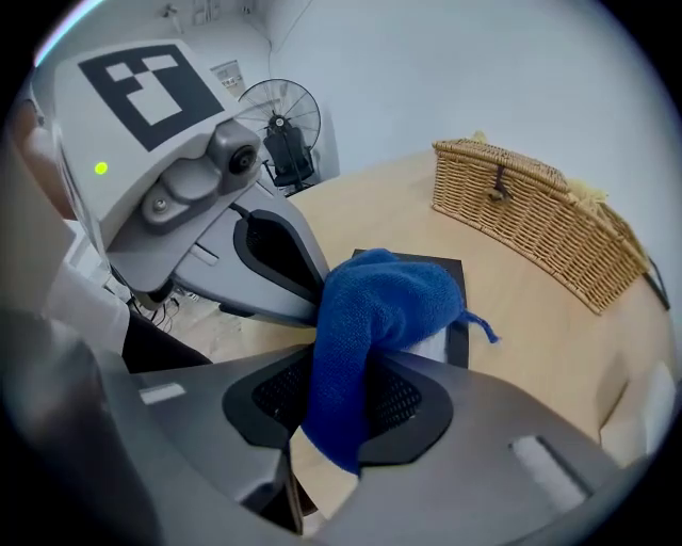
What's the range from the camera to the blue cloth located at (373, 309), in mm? 86 mm
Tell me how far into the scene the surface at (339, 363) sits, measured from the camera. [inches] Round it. 3 in
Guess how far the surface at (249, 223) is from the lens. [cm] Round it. 9 cm
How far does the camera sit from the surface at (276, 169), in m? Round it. 1.81 m
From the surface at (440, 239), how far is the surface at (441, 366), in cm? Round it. 17 cm
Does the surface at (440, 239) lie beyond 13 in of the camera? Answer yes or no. No
